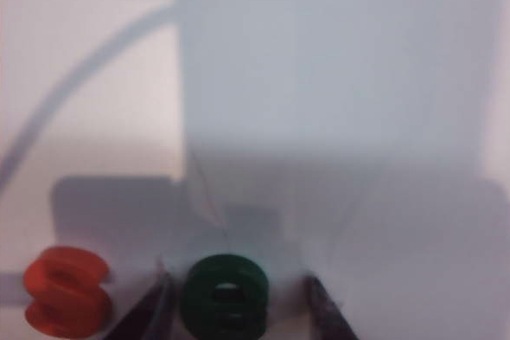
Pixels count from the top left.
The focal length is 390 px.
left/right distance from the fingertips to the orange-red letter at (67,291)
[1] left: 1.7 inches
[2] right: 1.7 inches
[1] left: 1.7 inches
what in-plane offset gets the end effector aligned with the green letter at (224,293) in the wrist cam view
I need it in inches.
left: 0.2 inches, then down: 0.2 inches
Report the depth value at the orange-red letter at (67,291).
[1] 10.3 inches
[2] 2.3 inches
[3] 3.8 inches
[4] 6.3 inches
[3] 3.8 inches
